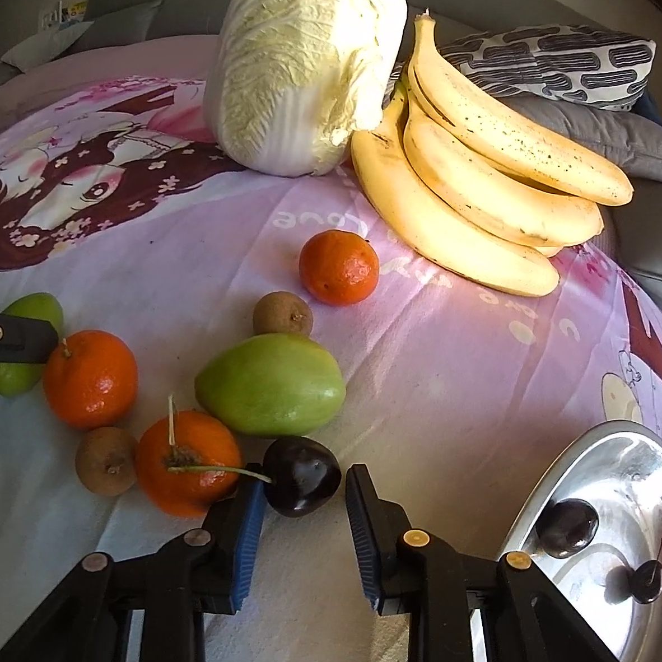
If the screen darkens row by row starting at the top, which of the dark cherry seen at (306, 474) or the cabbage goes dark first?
The cabbage.
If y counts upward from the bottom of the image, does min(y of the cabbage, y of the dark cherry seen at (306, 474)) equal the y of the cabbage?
No.
